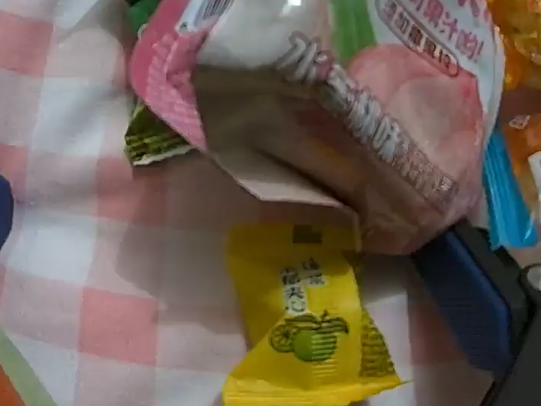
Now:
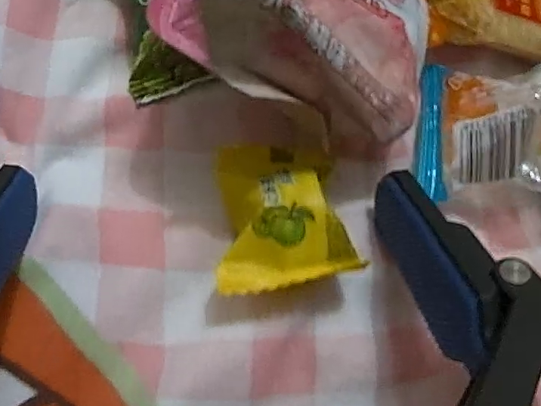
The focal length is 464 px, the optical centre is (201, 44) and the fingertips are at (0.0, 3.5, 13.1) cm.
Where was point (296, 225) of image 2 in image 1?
[326, 339]
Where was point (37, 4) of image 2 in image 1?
[25, 33]
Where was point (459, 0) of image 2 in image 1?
out of view
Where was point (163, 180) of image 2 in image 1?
[162, 263]
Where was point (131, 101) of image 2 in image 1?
[127, 161]
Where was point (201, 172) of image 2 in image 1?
[208, 255]
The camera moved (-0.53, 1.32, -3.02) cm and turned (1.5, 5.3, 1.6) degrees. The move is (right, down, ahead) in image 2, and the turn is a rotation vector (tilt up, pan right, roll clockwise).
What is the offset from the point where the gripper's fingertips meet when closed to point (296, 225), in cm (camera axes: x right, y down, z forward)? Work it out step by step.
Same point in image 1: (326, 339)
Lens distortion: too large to triangulate
Depth by eye ≈ 9.8 cm
Right of the camera ≈ 2.2 cm
Down from the camera ≈ 4.1 cm
From the fingertips = (right, down, depth) - fingertips = (2.2, 4.1, 9.8) - (0.0, 3.5, 13.1) = (2.2, 0.6, -3.3) cm
Would the fingertips close on that exact spot? maybe
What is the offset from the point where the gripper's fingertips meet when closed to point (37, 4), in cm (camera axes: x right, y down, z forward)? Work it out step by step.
Same point in image 1: (25, 33)
Lens distortion: small
Corrected for the turn = (25, 33) rotated by (-1.5, -5.3, -1.6) degrees = (-26, 51)
Shift in x = -26 - 37 = -63 px
Pixels from centre = -26 - 201 = -227 px
Depth = (focal length * move right - pixels from centre * move ahead) / shift = (464 * (-0.53) - (-227) * (-3.02)) / (-63) = (-245.92 - 685.54) / (-63) = -931.46 / (-63) = 14.8 cm
Right of the camera ≈ -5.5 cm
Down from the camera ≈ -1.3 cm
From the fingertips = (right, down, depth) - fingertips = (-5.5, -1.3, 14.8) - (0.0, 3.5, 13.1) = (-5.5, -4.8, 1.7) cm
Would the fingertips close on that exact spot? no
